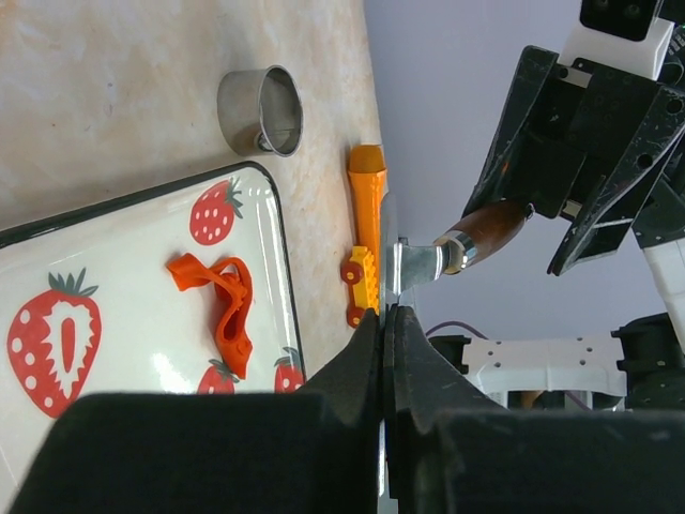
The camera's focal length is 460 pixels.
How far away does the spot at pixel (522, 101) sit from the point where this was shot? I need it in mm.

It's roughly 274 mm from the lens.

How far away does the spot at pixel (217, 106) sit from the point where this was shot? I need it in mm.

It's roughly 346 mm from the lens.

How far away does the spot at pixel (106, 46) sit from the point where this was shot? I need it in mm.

It's roughly 258 mm from the lens.

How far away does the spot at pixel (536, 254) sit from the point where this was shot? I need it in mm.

It's roughly 835 mm from the lens.

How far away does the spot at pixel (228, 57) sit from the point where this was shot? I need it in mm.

It's roughly 357 mm from the lens.

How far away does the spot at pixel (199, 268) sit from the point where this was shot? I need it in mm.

It's roughly 308 mm from the lens.

